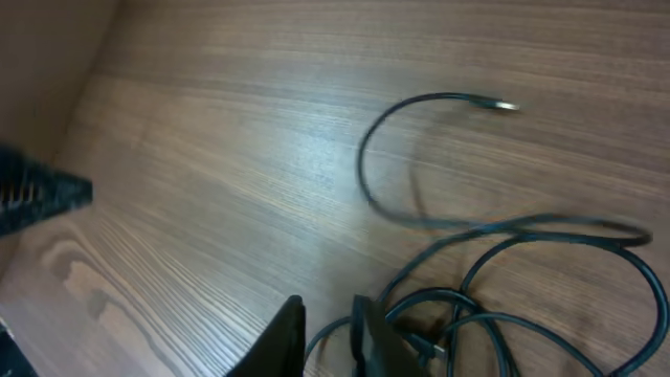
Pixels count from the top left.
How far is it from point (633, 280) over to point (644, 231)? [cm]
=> Roughly 3.8 centimeters.
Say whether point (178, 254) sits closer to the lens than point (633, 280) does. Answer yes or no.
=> No.
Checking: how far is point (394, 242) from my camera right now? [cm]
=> Roughly 34.2 centimeters.
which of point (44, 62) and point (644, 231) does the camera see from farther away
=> Point (44, 62).
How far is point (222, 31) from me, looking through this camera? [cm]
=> Roughly 53.3 centimeters.
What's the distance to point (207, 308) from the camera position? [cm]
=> Roughly 42.6 centimeters.
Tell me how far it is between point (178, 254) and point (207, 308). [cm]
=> Roughly 9.1 centimeters.
